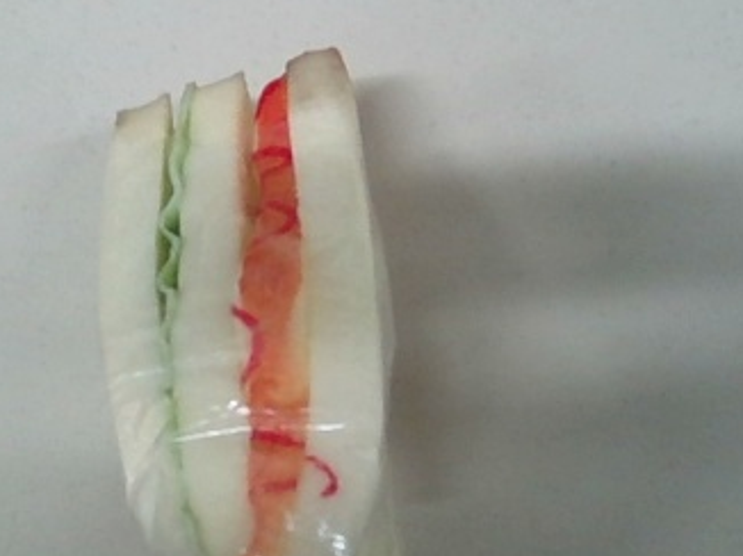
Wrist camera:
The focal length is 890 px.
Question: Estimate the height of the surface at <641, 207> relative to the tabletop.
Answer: Roughly 0.0 inches.

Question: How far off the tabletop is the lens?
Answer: Roughly 8.5 inches.

